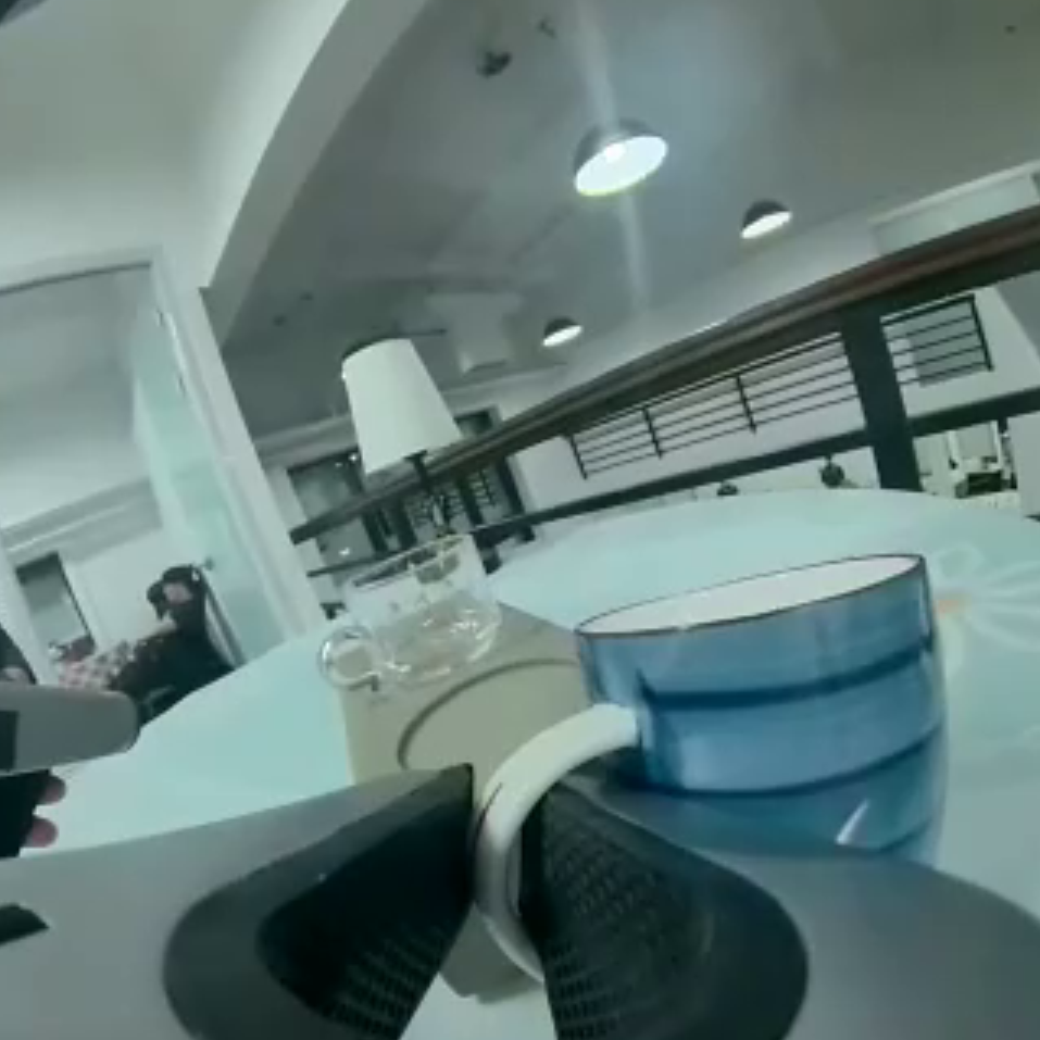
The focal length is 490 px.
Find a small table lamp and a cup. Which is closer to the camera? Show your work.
Small table lamp: pixel (396, 405), depth ≈ 65.9 cm
Cup: pixel (787, 696), depth ≈ 7.7 cm
Depths: 7.7 < 65.9
Answer: cup
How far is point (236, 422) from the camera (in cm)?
182.1
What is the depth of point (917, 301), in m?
0.488
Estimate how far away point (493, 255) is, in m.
4.466
